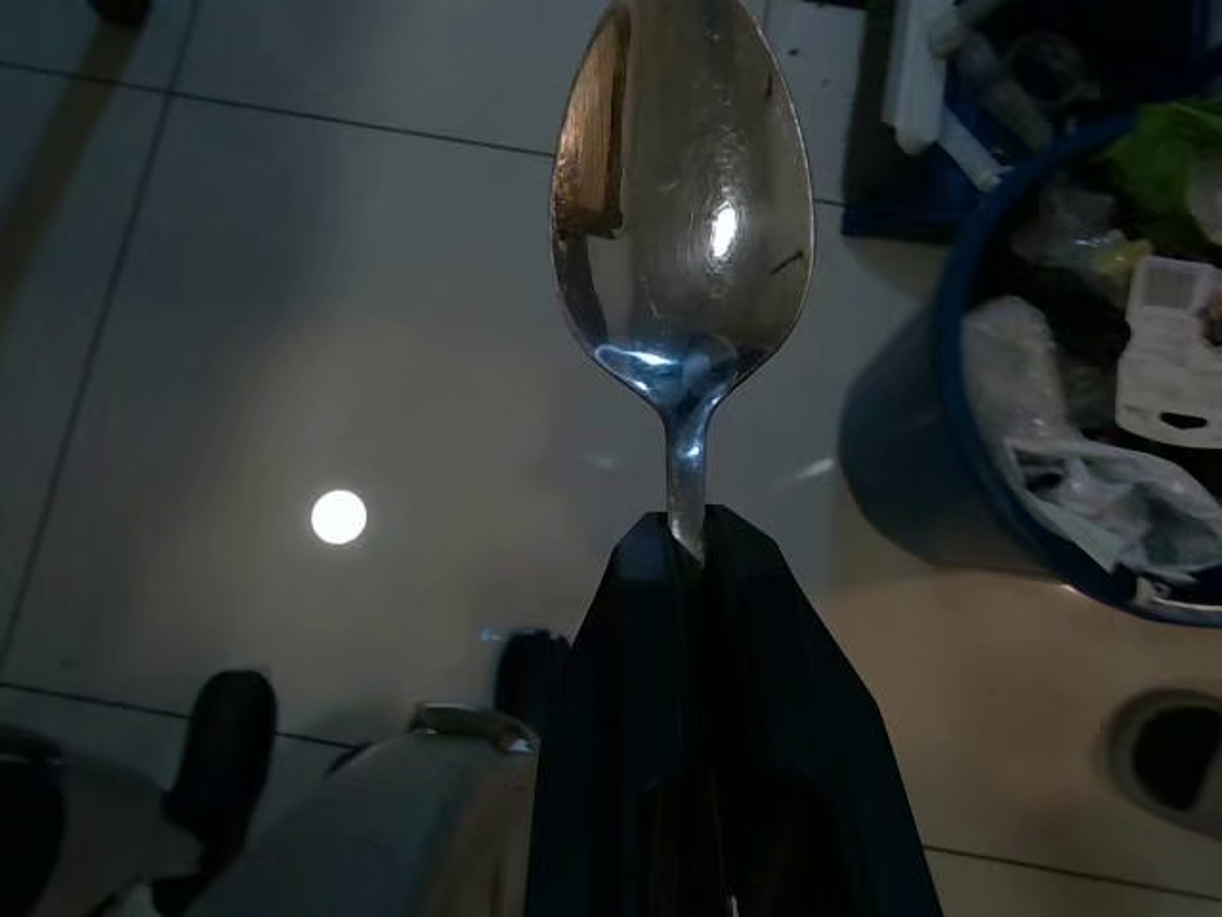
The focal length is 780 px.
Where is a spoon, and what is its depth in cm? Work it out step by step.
Pixel: (682, 201)
Opposite edges: (556, 279), (810, 279)
Size in pixels = 810 − 556 = 254 px
Real size ≈ 3.9 cm
Distance from the camera = focal length × real size ÷ size in pixels = 780 × 3.9 ÷ 254 = 12.0 cm
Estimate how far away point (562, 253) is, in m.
0.12
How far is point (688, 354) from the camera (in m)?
0.11
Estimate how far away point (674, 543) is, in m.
0.09
